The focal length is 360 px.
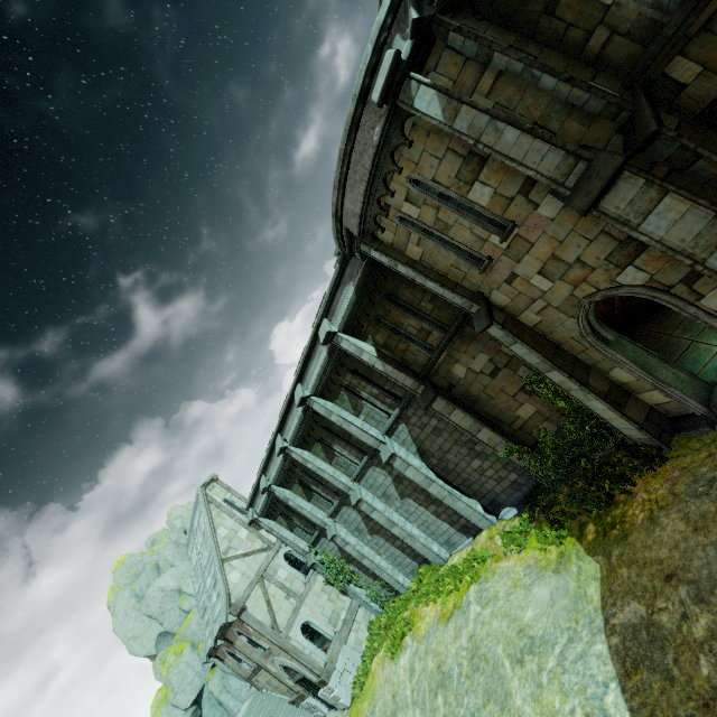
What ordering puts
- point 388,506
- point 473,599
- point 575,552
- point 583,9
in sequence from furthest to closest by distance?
point 388,506 → point 473,599 → point 575,552 → point 583,9

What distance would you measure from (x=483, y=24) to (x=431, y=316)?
294 inches

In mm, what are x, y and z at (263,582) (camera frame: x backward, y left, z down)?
(-20250, 5347, 12625)

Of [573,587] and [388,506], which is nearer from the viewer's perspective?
[573,587]

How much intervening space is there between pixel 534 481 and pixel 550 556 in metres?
2.93

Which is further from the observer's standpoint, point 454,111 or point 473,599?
point 473,599

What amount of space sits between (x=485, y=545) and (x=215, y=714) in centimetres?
2840

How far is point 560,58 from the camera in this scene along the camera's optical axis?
6281 mm

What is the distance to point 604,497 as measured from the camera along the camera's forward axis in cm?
955

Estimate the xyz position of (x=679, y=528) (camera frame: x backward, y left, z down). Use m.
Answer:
(-7.43, -6.65, 3.52)

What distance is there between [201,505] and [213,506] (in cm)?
72

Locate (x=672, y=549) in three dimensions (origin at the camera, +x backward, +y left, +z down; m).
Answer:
(-7.31, -6.41, 3.89)

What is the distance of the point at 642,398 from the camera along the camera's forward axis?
911 cm

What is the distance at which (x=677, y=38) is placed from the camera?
529 cm

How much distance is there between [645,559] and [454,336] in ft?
24.3

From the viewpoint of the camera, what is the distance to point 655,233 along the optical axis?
20.6ft

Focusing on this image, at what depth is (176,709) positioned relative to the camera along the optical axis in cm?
2647

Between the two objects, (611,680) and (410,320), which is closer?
(611,680)

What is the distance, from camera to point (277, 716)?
21.2 metres

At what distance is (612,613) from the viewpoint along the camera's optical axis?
776 centimetres

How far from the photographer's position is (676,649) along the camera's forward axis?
627 centimetres

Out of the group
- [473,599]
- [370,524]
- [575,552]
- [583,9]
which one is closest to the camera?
[583,9]

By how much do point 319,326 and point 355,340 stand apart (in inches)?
61.4
